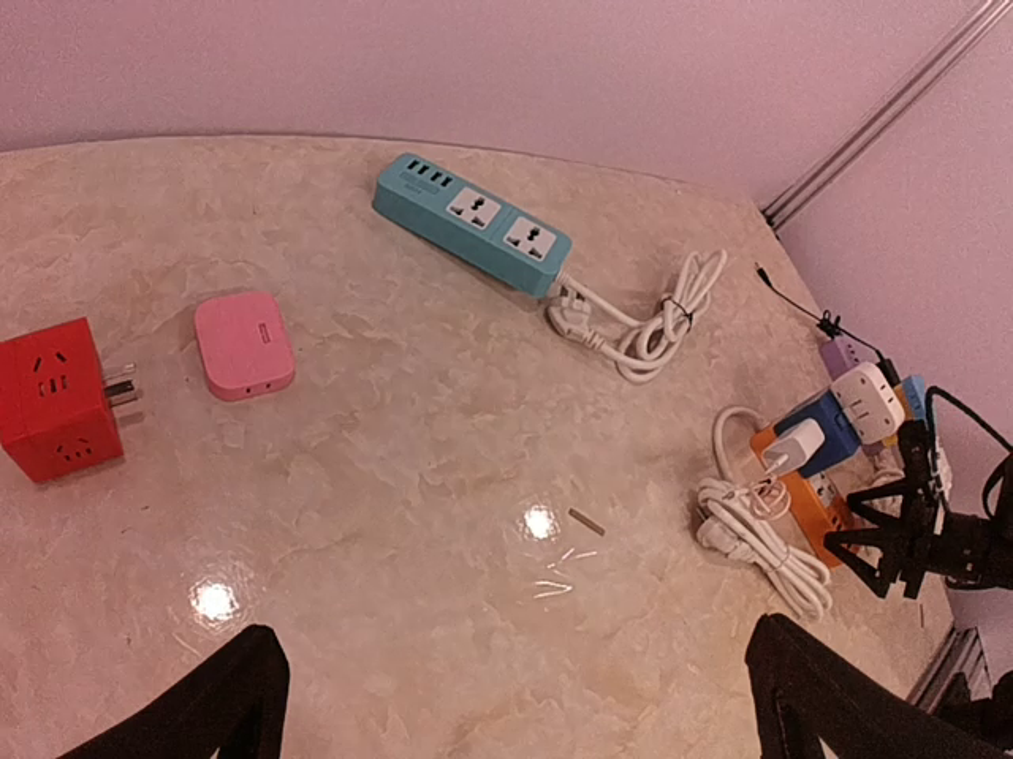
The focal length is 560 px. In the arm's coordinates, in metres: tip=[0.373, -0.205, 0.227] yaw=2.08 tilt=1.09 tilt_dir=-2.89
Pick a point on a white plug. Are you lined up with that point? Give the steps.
White plug: at (871, 404)
Spot straight below the gripper: (335, 679)
Gap right in the picture ≈ 0.376 m
Gap up in the picture ≈ 0.187 m
Picture right, in the arm's axes = (cos(yaw), sin(yaw)) = (cos(2.08), sin(2.08)) = (-0.487, 0.873)
Picture up, in the arm's axes = (-sin(yaw), cos(yaw)) = (-0.873, -0.487)
Move = gap right · picture right + gap up · picture up = 0.376 · (-0.487, 0.873) + 0.187 · (-0.873, -0.487) = (-0.346, 0.237) m
New position = tip + move = (0.373, -0.205) + (-0.346, 0.237) = (0.027, 0.032) m
Length of the move = √((-0.346)² + 0.237²) = 0.419 m
Lined up (within 0.02 m)? 0.419 ≥ 0.02, so no
